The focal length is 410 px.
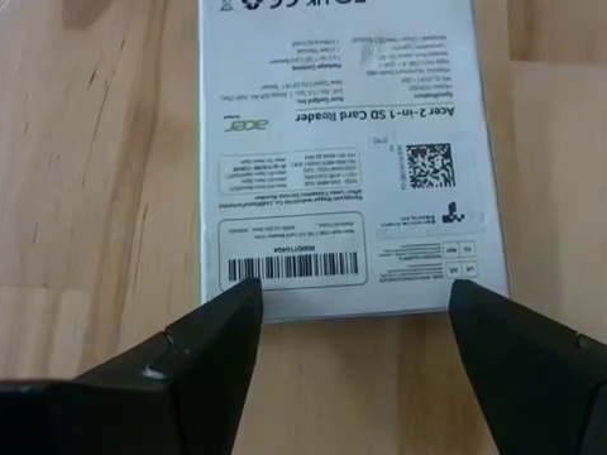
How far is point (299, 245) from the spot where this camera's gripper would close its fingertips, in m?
0.023

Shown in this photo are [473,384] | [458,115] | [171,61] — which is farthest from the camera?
[171,61]

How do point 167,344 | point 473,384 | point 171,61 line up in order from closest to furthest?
point 167,344, point 473,384, point 171,61

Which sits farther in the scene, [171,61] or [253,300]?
[171,61]

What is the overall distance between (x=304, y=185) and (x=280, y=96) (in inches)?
1.06

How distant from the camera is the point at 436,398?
109 mm

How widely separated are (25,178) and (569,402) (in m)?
0.150

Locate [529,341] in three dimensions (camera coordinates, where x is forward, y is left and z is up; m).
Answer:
(0.071, -0.041, -0.021)

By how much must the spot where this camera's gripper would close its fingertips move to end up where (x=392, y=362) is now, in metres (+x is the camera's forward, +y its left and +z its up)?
(0.003, -0.008, -0.017)

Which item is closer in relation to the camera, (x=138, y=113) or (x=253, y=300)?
(x=253, y=300)

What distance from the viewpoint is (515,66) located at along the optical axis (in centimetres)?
13.0

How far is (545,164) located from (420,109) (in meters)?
0.045

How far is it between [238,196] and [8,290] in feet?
0.241

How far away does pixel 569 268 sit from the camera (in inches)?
4.51

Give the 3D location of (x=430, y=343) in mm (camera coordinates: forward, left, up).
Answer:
(112, -36, -32)

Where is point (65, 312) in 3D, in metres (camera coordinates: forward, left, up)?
(0.120, 0.068, -0.024)

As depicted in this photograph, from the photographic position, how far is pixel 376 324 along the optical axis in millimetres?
114

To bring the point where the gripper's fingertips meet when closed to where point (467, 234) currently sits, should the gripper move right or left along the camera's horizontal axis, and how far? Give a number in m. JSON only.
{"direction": "right", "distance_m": 0.027}

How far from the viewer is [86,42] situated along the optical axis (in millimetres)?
139

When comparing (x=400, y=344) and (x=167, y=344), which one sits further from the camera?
(x=400, y=344)

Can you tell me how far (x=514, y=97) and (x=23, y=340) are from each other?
0.164 meters

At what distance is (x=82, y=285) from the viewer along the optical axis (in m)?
0.121

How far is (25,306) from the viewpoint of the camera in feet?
0.397

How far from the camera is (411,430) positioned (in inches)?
4.23

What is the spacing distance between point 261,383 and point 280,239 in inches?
1.58

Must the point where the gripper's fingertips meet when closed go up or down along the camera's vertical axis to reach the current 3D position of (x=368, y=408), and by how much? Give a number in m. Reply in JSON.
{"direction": "down", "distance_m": 0.029}

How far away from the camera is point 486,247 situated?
106mm
